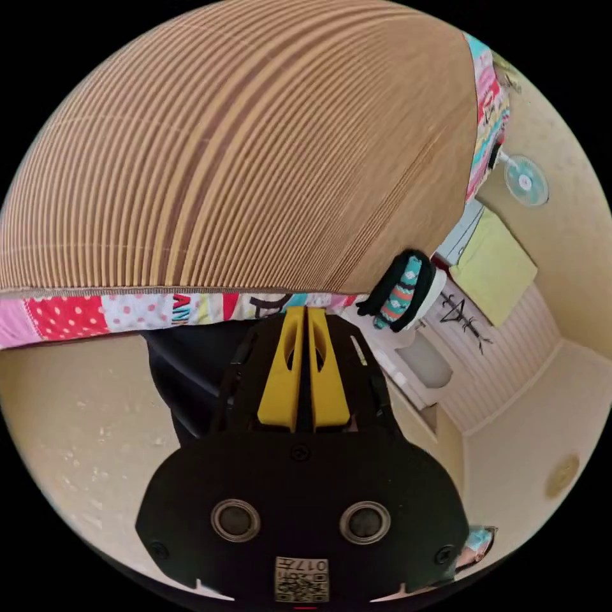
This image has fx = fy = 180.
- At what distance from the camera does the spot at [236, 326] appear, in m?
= 0.329
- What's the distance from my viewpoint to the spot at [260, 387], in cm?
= 7.2
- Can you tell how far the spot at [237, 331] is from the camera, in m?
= 0.328
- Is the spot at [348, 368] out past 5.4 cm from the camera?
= yes
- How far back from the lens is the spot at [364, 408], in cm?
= 6.5
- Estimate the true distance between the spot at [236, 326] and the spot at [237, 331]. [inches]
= 0.4
